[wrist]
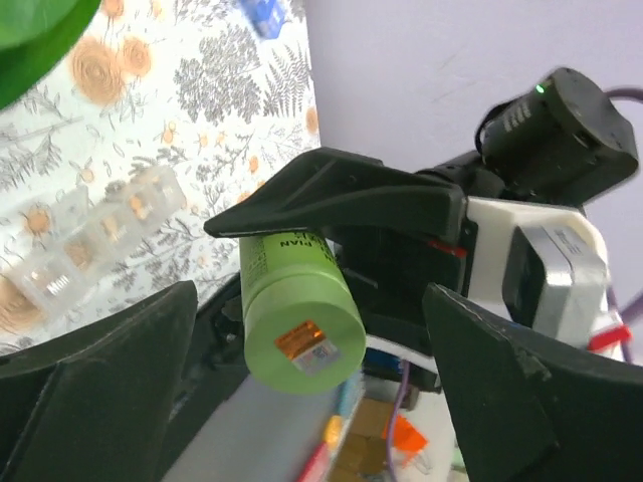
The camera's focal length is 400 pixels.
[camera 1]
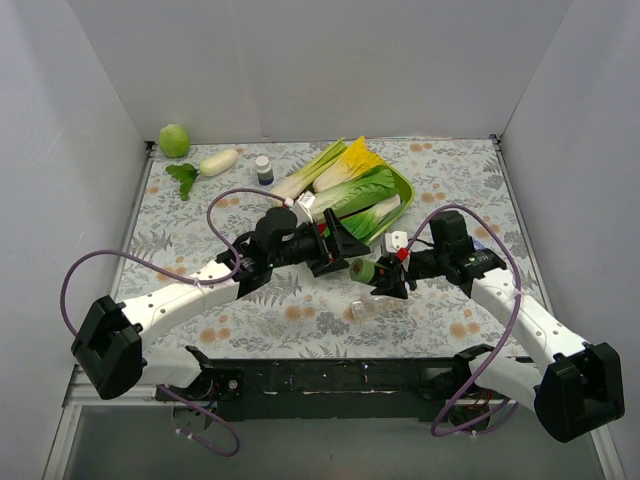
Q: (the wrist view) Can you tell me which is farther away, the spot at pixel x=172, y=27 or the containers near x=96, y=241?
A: The spot at pixel x=172, y=27.
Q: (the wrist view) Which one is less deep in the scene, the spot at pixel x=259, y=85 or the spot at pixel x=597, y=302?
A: The spot at pixel x=597, y=302.
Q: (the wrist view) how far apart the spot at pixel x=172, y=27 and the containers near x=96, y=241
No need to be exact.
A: Roughly 0.20 m.
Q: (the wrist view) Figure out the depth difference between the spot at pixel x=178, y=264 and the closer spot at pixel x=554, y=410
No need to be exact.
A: Roughly 0.31 m.
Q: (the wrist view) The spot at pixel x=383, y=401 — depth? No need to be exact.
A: Roughly 2.37 m.
